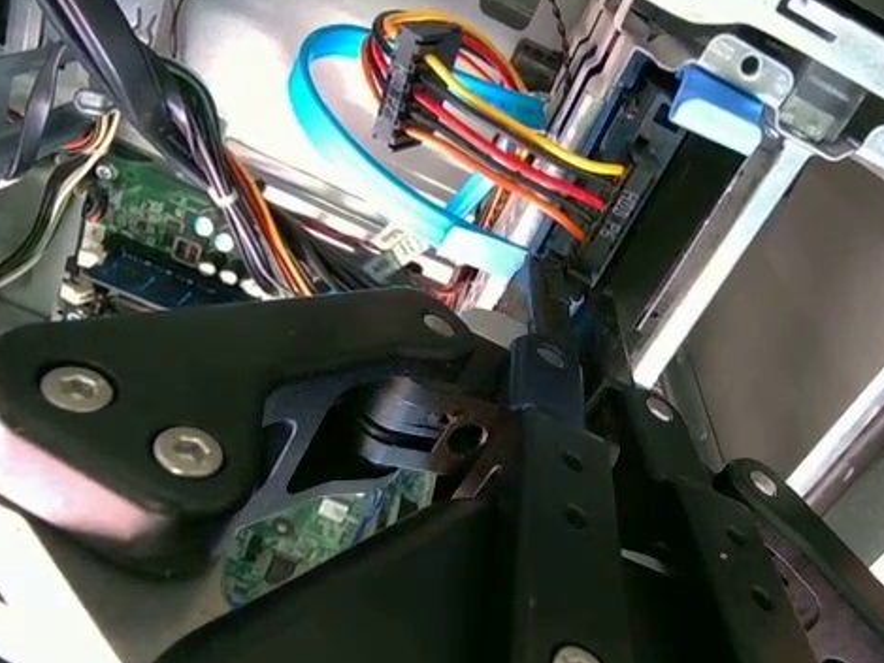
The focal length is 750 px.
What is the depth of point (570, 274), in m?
0.155
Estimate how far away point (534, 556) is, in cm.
7.5
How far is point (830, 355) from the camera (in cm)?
20.8
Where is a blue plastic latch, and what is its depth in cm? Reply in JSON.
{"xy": [709, 108], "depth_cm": 13.2}
